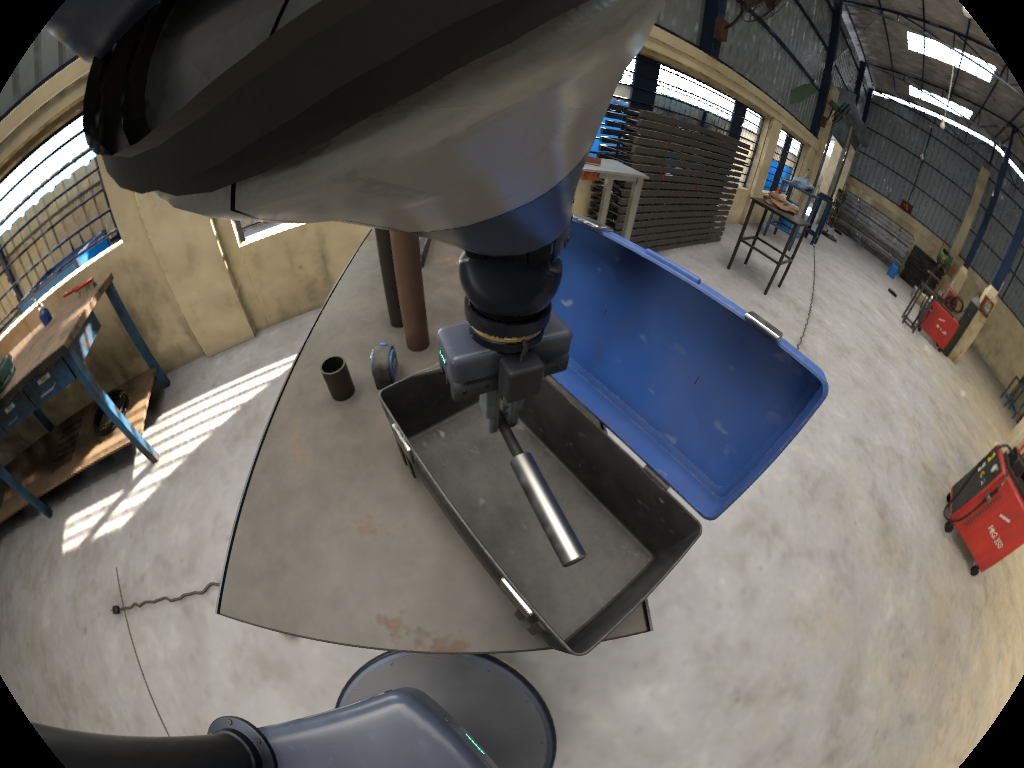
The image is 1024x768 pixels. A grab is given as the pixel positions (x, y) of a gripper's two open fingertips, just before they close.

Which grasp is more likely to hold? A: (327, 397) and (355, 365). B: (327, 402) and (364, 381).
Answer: A

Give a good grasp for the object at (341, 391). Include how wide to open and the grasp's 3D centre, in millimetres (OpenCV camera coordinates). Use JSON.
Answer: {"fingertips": [[322, 392], [358, 372]], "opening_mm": 75, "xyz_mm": [-300, -3, 571]}

